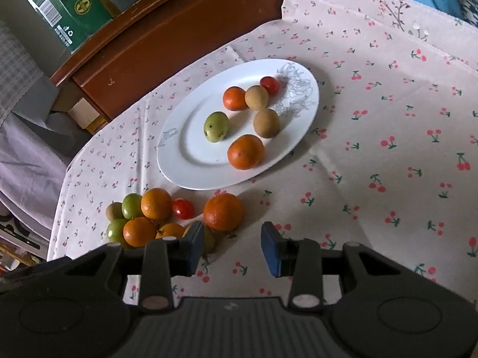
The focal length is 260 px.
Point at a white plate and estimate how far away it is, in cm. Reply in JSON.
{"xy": [179, 170], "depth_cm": 27.2}
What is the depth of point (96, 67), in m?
0.411
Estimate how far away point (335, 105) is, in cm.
23.7
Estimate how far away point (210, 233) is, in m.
0.202
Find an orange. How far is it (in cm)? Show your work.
Location: (222, 212)
Endpoints: (204, 206), (242, 218)
Size in the image = √((242 - 204)² + (218 - 206)²) = 40 px
True size ≈ 3.3 cm
Depth = focal length · true size / size in the image = 260 · 3.3 / 40 = 21.4 cm
